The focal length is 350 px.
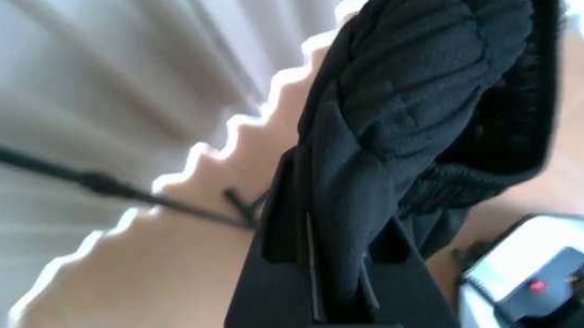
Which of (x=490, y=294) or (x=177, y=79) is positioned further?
(x=177, y=79)

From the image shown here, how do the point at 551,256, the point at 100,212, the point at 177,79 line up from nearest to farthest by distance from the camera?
the point at 551,256 → the point at 177,79 → the point at 100,212

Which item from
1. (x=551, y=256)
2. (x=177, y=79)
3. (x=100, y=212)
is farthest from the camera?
(x=100, y=212)

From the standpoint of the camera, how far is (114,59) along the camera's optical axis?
0.818m

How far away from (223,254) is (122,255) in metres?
0.430

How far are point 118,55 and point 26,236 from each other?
2.238 feet

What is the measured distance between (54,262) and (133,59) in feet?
3.055

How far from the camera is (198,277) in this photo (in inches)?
50.95

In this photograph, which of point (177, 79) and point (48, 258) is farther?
point (48, 258)

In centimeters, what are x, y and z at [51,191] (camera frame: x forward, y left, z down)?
(99.3, 68.5, 7.8)

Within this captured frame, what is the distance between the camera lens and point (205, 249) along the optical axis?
1318 millimetres

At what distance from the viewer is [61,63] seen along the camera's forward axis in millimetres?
740

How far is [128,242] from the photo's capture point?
54.88 inches

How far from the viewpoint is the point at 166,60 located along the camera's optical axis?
3.102 ft

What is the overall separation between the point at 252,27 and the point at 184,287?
95.3 cm

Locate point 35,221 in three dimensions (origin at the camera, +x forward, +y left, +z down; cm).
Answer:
(105.4, 77.9, 17.5)

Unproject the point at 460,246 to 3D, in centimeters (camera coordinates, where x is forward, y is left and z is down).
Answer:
(112.2, -54.5, 26.7)

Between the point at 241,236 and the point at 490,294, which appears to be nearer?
the point at 490,294

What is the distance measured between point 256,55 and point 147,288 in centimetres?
96.3

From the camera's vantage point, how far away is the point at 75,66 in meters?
0.768

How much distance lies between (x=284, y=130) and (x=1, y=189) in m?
0.884

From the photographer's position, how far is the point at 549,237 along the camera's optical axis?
85.5 cm

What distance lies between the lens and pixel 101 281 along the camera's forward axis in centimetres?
137.6
